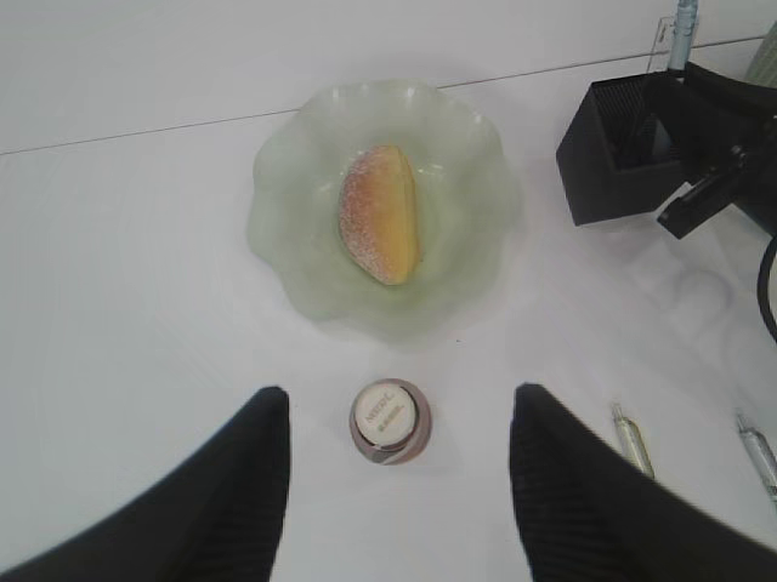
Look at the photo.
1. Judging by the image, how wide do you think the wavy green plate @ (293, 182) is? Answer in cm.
Roughly 21.2 centimeters.
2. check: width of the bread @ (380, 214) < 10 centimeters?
Yes.
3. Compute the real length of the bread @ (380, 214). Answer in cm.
Roughly 11.4 centimeters.
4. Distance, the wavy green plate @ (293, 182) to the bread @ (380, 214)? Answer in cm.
Roughly 9.4 centimeters.
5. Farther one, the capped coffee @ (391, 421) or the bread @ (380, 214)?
The bread.
